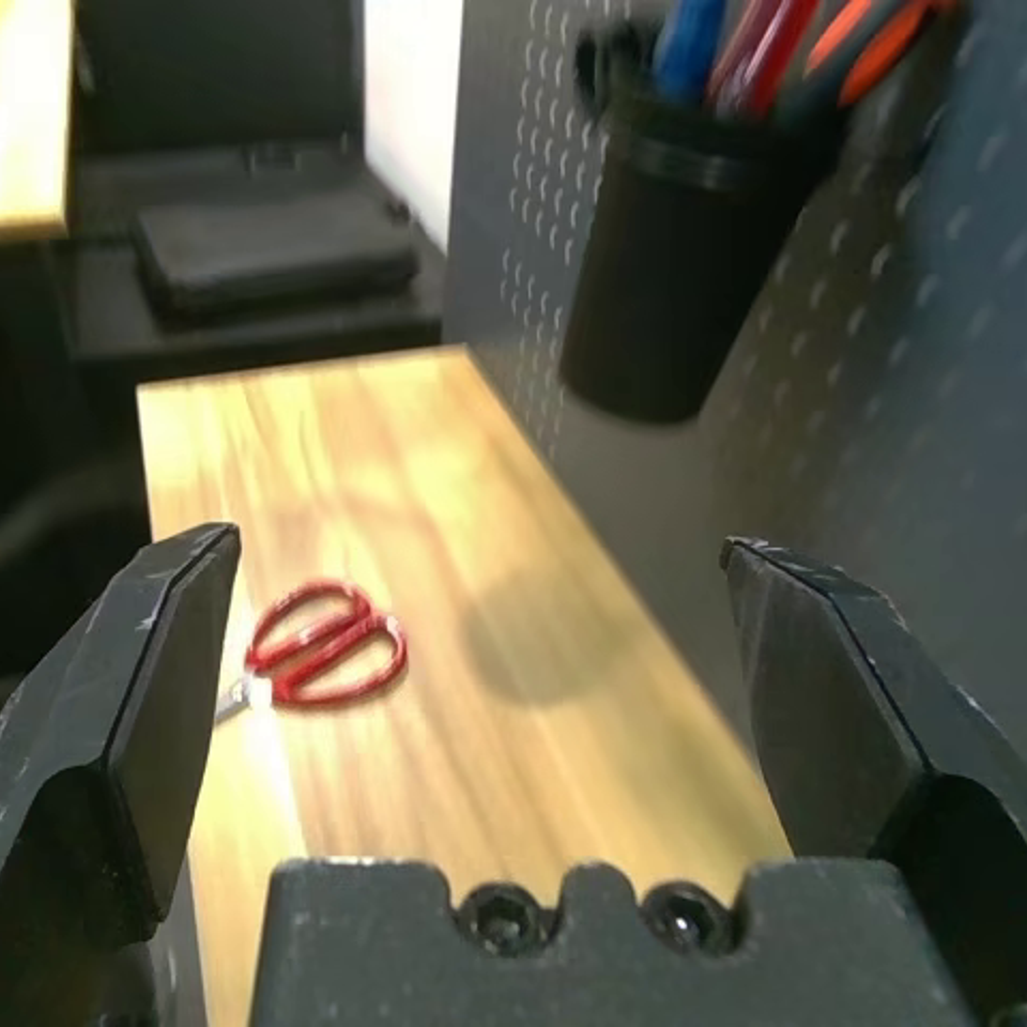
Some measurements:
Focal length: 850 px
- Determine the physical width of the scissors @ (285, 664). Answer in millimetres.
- approximately 92 millimeters
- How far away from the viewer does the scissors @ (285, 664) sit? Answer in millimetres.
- approximately 487 millimeters
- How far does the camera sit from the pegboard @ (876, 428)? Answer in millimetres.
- approximately 330 millimeters
